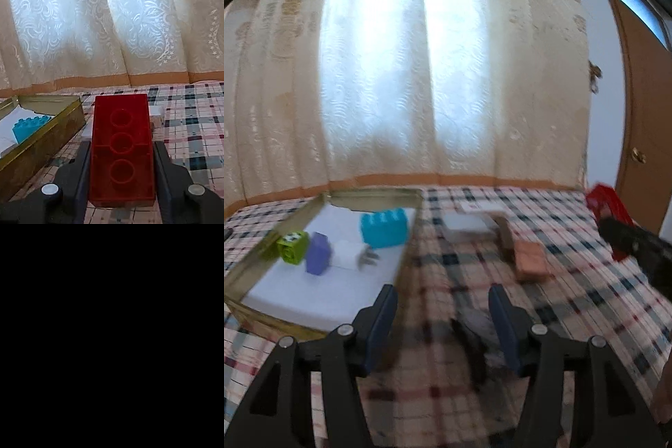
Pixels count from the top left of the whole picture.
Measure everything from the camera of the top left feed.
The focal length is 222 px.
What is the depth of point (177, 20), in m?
0.474
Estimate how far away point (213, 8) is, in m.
0.444
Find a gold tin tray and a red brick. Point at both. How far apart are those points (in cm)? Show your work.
Gold tin tray: at (46, 134), depth ~ 30.8 cm
Red brick: at (121, 148), depth ~ 11.1 cm
Difference in the image plane ~ 11.4 cm
Depth difference = 30.8 - 11.1 = 19.7 cm
Total distance = sqrt(difference in the image plane**2 + depth difference**2) = sqrt(11.4**2 + 19.7**2) = 22.8 cm
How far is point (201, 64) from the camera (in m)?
0.505
